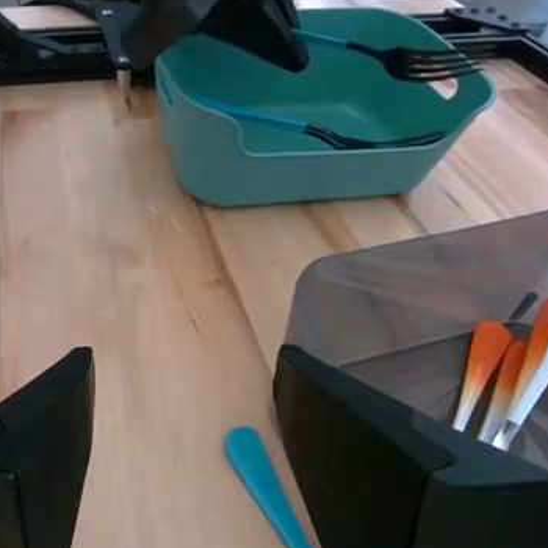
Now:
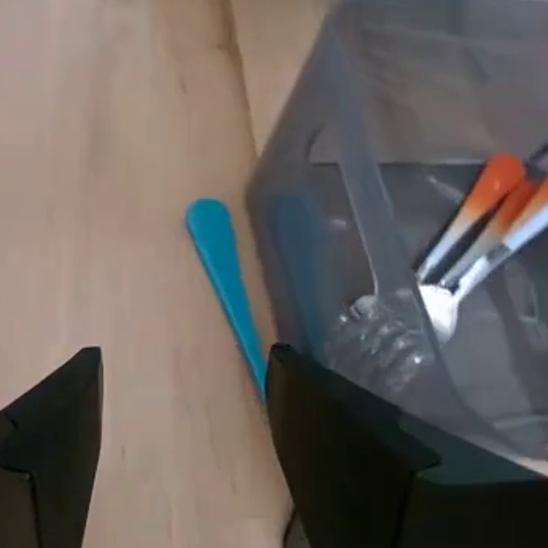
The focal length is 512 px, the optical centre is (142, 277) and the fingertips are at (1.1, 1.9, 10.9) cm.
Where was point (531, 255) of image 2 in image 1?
out of view
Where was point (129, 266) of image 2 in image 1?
[183, 506]
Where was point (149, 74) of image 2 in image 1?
[164, 321]
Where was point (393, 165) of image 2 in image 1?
[389, 354]
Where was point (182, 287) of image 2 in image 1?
[234, 517]
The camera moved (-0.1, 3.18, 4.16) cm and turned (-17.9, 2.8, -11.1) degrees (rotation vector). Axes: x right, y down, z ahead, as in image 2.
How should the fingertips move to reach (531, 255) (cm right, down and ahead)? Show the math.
Match in image 1: out of view, so can't triangulate
Estimated depth ~ 23.7 cm
Right of the camera ~ 18.3 cm
Down from the camera ~ -1.0 cm
From the fingertips = (right, down, depth) - fingertips = (18.3, -1.0, 23.7) - (1.1, 1.9, 10.9) = (17.2, -2.9, 12.8) cm
Between the fingers? no
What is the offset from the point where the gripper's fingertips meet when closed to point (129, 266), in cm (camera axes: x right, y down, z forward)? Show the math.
Match in image 1: (183, 506)
Lens distortion: small
With the camera's turn undone = (183, 506) rotated by (17.9, -2.8, 11.1) degrees = (129, 334)
Disparity in y = 334 - 266 = 68 px
Pixels from centre = 334 - 277 = 57 px
Depth = (focal length * move down - pixels from centre * move ahead) / disparity = (512 * 3.18 - 57 * 4.16) / 68 = (1628.16 - 237.12) / 68 = 1391.04 / 68 = 20.5 cm
Right of the camera = (x - centre x) * depth / focal length = (129 - 142) * 20.5 / 512 = -0.5 cm
Down from the camera = (y - centre y) * depth / focal length = (266 - 277) * 20.5 / 512 = -0.4 cm
From the fingertips = (right, down, depth) - fingertips = (-0.5, -0.4, 20.5) - (1.1, 1.9, 10.9) = (-1.6, -2.3, 9.6) cm
Between the fingers? no
